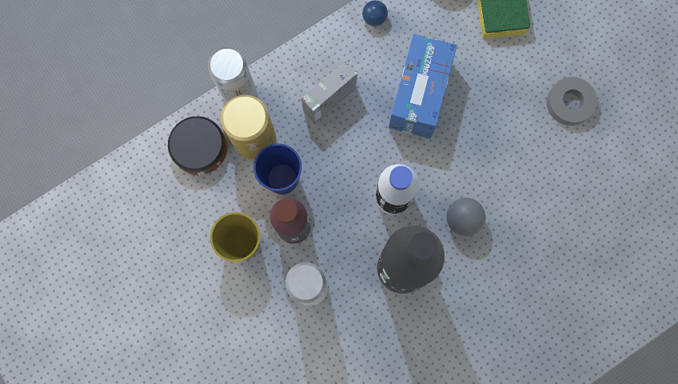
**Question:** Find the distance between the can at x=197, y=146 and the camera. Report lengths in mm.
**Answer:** Approximately 1110 mm.

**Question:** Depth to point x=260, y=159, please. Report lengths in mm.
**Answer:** Roughly 1068 mm.

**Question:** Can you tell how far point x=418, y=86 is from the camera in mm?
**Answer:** Looks like 1085 mm.

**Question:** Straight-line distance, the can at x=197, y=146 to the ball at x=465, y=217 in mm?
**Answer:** Roughly 406 mm.

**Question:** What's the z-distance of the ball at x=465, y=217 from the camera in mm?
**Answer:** Looks like 1067 mm.

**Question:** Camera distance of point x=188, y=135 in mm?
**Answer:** 1113 mm, roughly.

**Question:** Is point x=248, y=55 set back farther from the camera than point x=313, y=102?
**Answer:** yes

